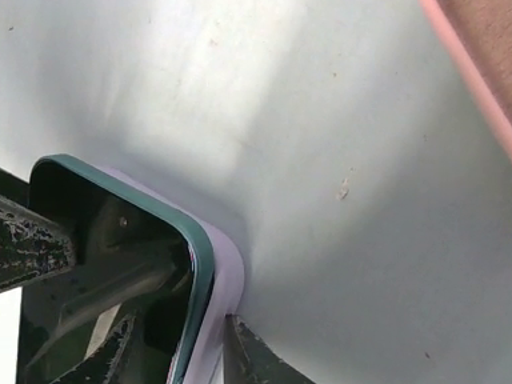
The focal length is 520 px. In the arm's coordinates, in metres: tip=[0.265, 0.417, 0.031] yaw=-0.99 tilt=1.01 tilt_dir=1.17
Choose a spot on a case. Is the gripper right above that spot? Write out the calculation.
Case: at (216, 276)
Where the gripper would land: (184, 325)
Offset right in the picture: about 0.013 m
Offset up in the picture: about 0.014 m
Picture right, in the arm's axes = (cos(yaw), sin(yaw)) = (cos(-0.99), sin(-0.99)) = (0.549, -0.836)
Picture up, in the arm's axes = (-sin(yaw), cos(yaw)) = (0.836, 0.549)
Move = offset right * picture right + offset up * picture up = 0.013 * (0.549, -0.836) + 0.014 * (0.836, 0.549) = (0.019, -0.003) m
Target = tip + move = (0.265, 0.417) + (0.019, -0.003) = (0.284, 0.414) m
Distance to move = sqrt(0.019^2 + (-0.003)^2) = 0.019 m
Lined up (within 0.02 m)? 0.019 < 0.02, so yes
